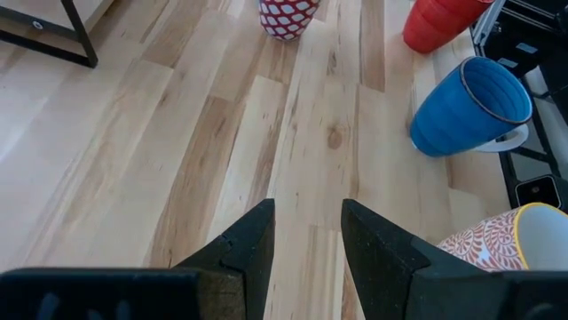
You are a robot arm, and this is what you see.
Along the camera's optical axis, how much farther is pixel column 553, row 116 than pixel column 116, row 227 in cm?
186.7 cm

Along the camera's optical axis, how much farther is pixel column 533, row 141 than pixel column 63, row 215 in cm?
167.6 cm

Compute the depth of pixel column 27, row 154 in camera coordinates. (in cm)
24.3 cm

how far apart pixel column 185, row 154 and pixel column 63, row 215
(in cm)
10.9 cm

